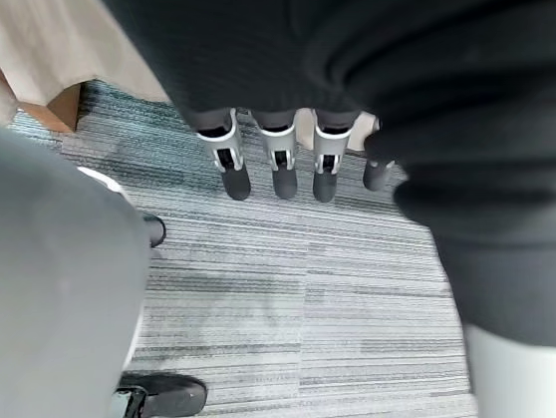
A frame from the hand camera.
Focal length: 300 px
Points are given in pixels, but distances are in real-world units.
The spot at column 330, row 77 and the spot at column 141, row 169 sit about 0.54 m from each other.
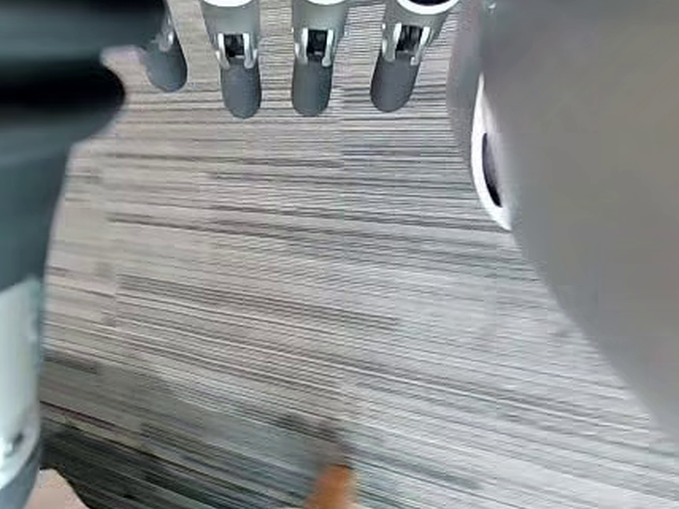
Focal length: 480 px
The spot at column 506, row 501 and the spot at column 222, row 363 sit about 0.46 m from each other.
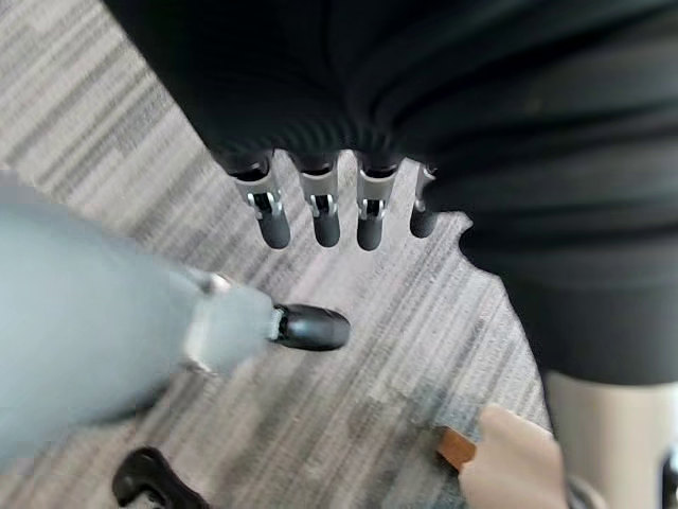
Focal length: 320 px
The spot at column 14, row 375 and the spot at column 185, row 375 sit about 0.41 m from each other.
